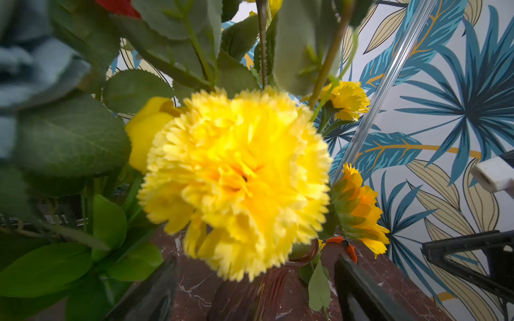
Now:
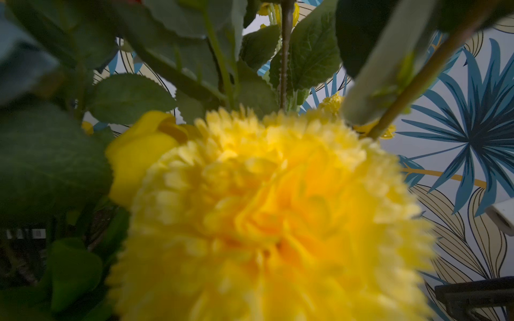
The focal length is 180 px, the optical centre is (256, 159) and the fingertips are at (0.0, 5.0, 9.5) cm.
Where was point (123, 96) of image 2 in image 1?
[130, 89]
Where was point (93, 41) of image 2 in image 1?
[103, 45]
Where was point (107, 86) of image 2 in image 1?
[116, 81]
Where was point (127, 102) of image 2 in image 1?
[133, 94]
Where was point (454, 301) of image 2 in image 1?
[433, 249]
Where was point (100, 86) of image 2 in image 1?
[111, 81]
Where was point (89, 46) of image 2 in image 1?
[101, 49]
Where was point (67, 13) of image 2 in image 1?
[82, 23]
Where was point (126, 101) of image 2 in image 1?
[133, 93]
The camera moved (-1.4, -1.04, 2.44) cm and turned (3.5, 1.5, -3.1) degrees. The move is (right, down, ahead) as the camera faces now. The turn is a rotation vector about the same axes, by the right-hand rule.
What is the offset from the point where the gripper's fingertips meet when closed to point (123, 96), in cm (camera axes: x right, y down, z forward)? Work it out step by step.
Same point in image 1: (130, 89)
Lens distortion: small
Without the rotation = (130, 89) rotated by (-3.5, -1.5, 3.1) degrees = (130, 93)
Parallax in x = 130 - 123 = 7 px, too small to triangulate
Estimated depth ≈ 11.5 cm
Right of the camera ≈ -8.5 cm
Down from the camera ≈ -3.8 cm
From the fingertips = (right, down, depth) - fingertips = (-8.5, -3.8, 11.5) - (0.0, 5.0, 9.5) = (-8.5, -8.8, 2.0) cm
If I closed now, would that point be between the fingertips? no
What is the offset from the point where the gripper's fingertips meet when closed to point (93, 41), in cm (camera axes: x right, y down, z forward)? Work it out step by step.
Same point in image 1: (103, 45)
Lens distortion: small, but non-square pixels can throw off triangulation
Estimated depth ≈ 9.0 cm
Right of the camera ≈ -8.2 cm
Down from the camera ≈ -5.5 cm
From the fingertips = (right, down, depth) - fingertips = (-8.2, -5.5, 9.0) - (0.0, 5.0, 9.5) = (-8.2, -10.5, -0.5) cm
If I closed now, would that point be between the fingertips? no
